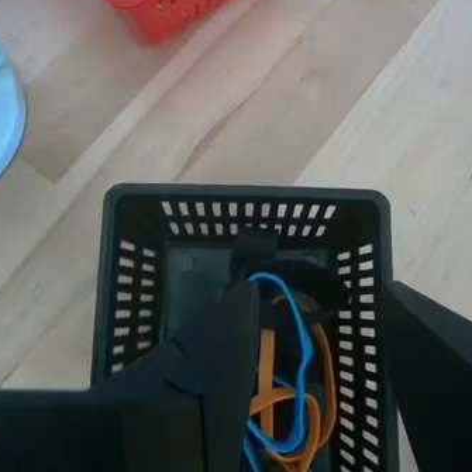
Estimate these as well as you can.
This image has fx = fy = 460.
The red basket at column 164, row 4 stays where it is. Does the black basket at column 174, row 224 need to move up or down in the image to get there?
Answer:
up
To avoid a collision with the black basket at column 174, row 224, should the gripper sidestep left or right?
Answer:
right
Does the red basket at column 164, row 4 sit left of your fingertips?
Answer:
yep
